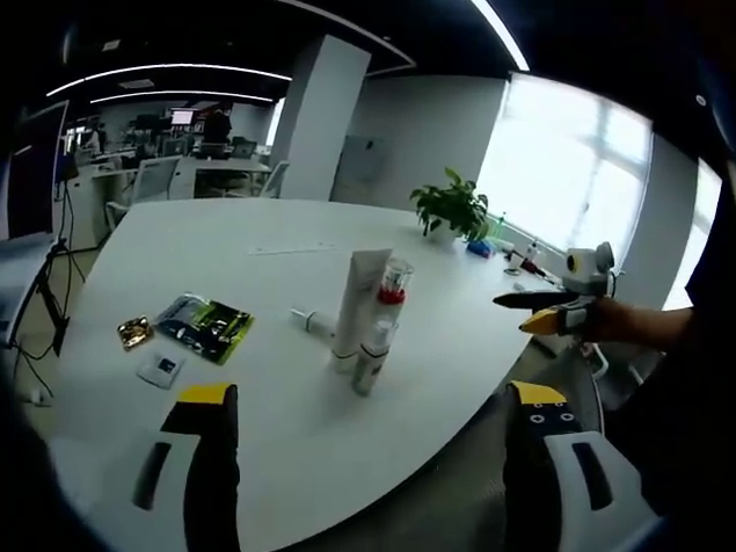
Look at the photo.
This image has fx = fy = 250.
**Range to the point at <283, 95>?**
The depth is 4.768m.

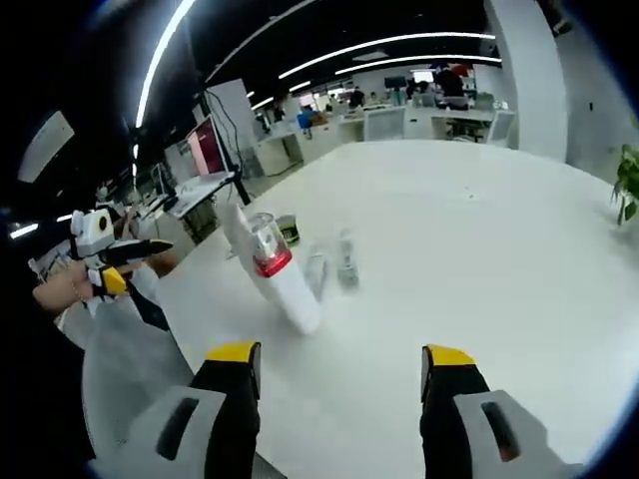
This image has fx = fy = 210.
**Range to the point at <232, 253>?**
The depth is 0.485m.

